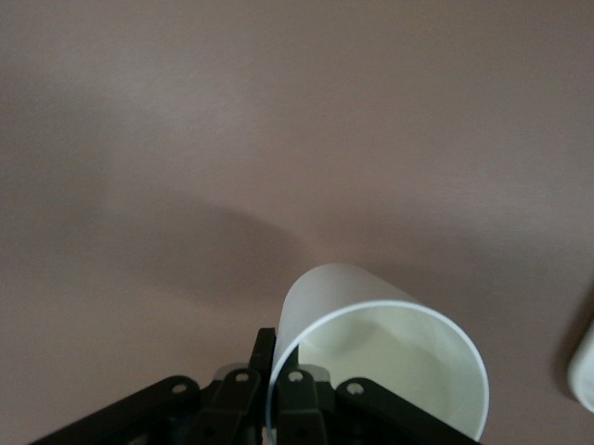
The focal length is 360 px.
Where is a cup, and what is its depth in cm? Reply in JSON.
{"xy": [354, 324], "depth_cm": 21.9}
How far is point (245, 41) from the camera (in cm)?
25.0
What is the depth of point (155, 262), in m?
0.276
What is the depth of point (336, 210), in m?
0.267
